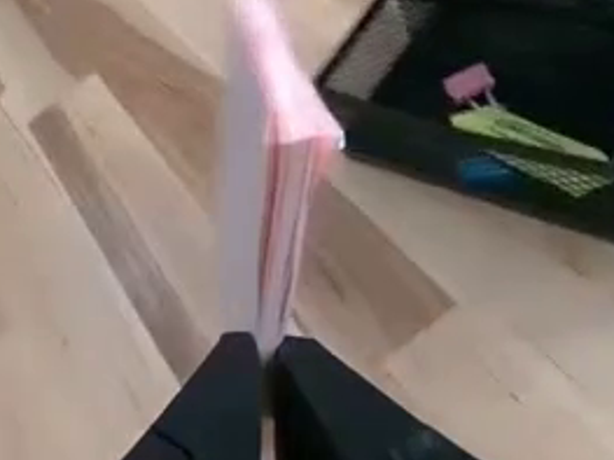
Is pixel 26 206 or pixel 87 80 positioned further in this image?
pixel 87 80

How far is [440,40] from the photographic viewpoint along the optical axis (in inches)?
11.53

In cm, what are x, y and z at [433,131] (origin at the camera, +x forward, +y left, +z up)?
(24.7, -3.9, 3.1)

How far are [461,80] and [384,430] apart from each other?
0.757 ft

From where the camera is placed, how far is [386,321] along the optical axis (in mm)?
249

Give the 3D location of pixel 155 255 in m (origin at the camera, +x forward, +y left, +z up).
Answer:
(0.297, 0.061, -0.010)

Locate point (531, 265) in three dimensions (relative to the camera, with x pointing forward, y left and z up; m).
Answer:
(0.245, -0.068, -0.011)

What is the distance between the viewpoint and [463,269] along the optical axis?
0.825 feet

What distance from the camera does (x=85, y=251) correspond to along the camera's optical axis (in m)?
0.31

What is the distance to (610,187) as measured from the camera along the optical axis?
0.23 m

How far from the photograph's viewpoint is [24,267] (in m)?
0.32

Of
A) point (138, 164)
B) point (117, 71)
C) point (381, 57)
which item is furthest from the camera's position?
point (117, 71)

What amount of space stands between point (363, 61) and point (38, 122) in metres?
0.18

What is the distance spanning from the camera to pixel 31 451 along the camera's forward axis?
0.26 meters

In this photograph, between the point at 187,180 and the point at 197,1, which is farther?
the point at 197,1

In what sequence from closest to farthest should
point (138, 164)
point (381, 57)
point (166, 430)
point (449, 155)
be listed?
point (166, 430) < point (449, 155) < point (381, 57) < point (138, 164)

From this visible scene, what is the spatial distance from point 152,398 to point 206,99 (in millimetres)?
144

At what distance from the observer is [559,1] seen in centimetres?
25.6

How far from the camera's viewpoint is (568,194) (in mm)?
241

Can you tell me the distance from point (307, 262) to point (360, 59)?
7.7 cm

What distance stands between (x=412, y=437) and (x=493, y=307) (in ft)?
0.56

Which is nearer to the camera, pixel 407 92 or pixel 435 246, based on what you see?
pixel 435 246

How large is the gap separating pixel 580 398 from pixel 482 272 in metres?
0.05
